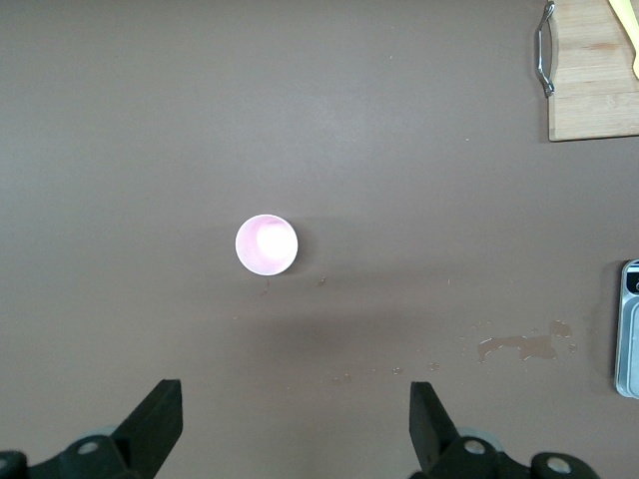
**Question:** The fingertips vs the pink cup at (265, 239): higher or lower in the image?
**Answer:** lower

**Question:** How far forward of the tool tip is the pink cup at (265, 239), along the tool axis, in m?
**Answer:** 0.388

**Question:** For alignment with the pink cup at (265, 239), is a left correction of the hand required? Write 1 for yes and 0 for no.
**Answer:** 1

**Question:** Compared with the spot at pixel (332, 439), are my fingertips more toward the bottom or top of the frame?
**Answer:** top

